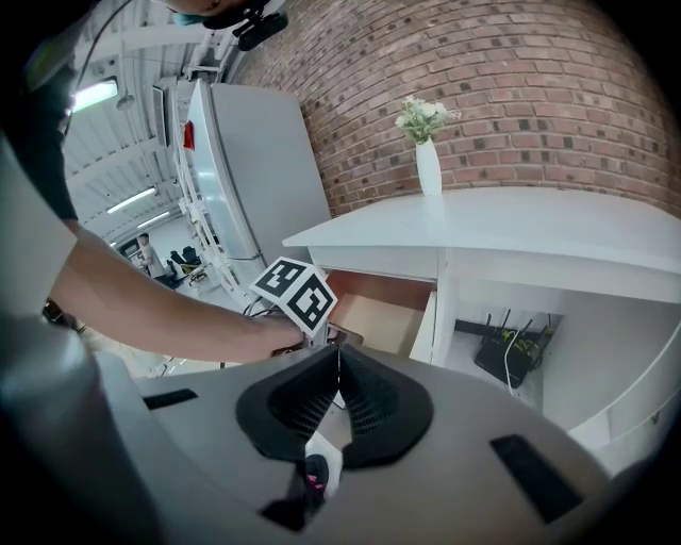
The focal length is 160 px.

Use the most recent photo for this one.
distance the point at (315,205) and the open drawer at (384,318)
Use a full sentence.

As the crow flies, the point at (315,205) to the open drawer at (384,318) is 71.7 cm.

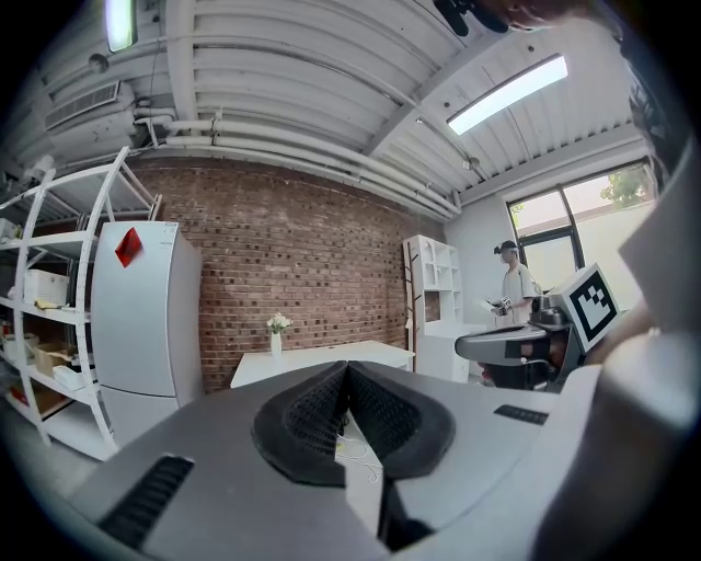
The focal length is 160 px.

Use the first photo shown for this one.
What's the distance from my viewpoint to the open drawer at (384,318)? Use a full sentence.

The range from the camera to the open drawer at (384,318) is 38.3 cm.

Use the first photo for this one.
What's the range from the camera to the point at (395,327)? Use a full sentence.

The distance from the camera to the point at (395,327) is 35.3 cm.

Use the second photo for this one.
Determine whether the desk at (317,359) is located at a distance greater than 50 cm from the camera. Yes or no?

Yes.

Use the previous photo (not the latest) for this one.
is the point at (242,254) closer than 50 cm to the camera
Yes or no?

No.

